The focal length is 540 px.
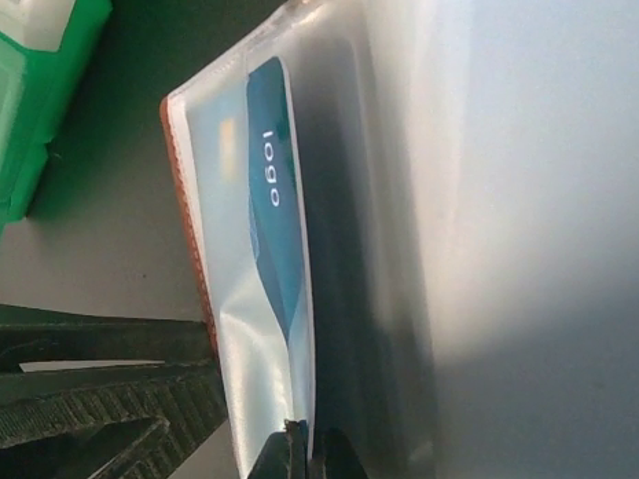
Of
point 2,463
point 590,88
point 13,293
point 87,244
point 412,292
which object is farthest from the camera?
point 13,293

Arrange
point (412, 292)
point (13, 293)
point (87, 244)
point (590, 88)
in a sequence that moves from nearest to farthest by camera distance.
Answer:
point (590, 88) < point (412, 292) < point (87, 244) < point (13, 293)

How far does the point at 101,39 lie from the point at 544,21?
16.9 centimetres

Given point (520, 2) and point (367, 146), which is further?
point (367, 146)

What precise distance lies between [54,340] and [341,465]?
0.318ft

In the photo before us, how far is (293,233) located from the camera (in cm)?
8.7

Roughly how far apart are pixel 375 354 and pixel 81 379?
66 mm

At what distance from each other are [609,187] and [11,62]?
0.157 meters

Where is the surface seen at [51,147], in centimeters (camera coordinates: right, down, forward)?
(-13.6, -4.6, 26.7)

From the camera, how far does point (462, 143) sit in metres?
0.076

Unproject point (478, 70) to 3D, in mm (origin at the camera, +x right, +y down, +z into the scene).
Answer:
(20, -22, 72)

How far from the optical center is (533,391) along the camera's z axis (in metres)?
0.075

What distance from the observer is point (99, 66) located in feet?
0.645

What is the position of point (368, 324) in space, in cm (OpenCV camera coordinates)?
(0.9, 1.5, 9.5)

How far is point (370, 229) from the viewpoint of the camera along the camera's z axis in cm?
9.2

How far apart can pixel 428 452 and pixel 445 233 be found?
0.038m

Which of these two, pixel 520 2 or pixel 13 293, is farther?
pixel 13 293

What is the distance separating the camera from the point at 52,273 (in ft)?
1.015

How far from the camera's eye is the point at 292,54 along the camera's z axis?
0.094 m

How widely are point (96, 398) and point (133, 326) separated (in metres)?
0.031

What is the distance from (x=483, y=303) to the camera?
0.078 meters

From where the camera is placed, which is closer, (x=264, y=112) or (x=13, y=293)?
(x=264, y=112)

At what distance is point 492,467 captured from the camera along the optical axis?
0.081 meters
